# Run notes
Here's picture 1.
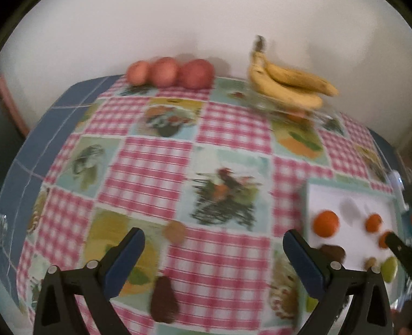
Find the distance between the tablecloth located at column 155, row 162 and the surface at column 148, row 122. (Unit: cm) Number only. 9.0
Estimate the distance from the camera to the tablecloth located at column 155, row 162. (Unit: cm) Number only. 23.8
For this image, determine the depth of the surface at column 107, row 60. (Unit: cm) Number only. 38.4
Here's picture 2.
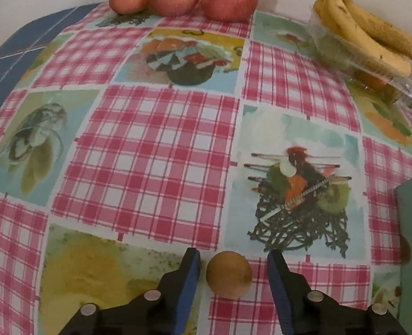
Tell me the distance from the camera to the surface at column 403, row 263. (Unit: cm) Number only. 11.6
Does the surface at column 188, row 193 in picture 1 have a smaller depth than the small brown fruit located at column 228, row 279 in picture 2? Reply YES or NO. NO.
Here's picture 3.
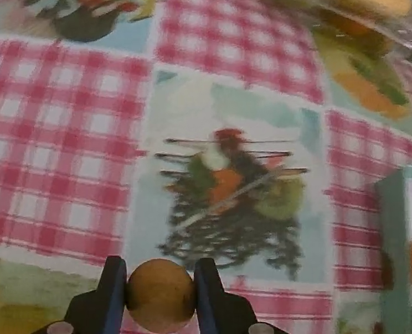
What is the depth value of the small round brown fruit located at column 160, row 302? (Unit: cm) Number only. 10.2
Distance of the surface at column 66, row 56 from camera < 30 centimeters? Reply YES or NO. YES.
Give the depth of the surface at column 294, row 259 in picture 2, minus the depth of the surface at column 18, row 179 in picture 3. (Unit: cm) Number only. -2.4
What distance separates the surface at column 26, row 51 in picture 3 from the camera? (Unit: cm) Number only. 17.7
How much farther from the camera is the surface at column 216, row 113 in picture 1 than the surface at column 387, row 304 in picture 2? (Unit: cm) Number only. 19.4
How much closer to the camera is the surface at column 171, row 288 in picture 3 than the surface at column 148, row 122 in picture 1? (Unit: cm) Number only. 17.8
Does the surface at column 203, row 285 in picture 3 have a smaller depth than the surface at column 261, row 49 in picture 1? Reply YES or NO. YES.
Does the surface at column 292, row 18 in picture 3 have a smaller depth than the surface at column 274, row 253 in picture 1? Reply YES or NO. NO.
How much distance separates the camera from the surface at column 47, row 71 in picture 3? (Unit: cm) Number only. 17.7
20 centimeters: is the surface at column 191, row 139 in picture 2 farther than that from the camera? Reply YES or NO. NO.
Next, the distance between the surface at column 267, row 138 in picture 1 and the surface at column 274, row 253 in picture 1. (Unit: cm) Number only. 18.2
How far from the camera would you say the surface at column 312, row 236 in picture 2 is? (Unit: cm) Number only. 13.2
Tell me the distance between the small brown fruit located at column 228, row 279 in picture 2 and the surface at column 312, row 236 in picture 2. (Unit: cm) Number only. 7.0
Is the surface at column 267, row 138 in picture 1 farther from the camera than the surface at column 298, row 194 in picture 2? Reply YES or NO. YES.
